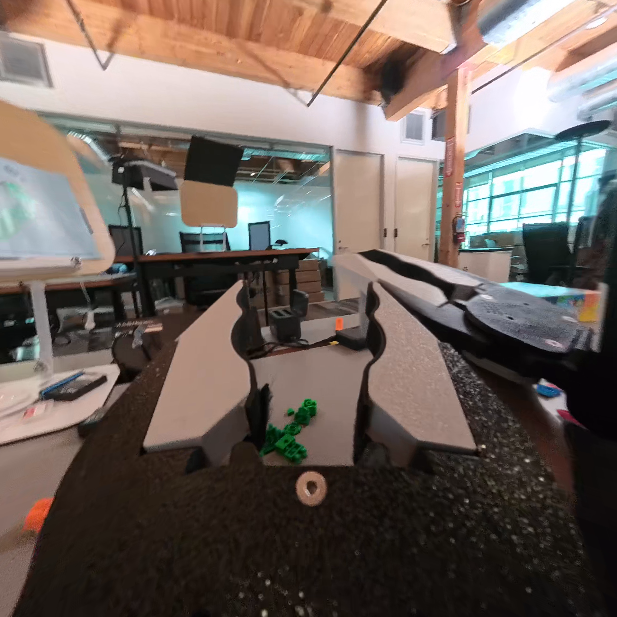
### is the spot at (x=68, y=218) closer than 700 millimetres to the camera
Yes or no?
Yes.

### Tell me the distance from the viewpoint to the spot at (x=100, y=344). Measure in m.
2.523 metres.

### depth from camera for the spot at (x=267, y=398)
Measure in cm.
29.7 centimetres.

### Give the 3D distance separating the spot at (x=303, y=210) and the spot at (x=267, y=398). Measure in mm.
4102 millimetres.

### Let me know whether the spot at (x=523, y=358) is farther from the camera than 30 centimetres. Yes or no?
No.

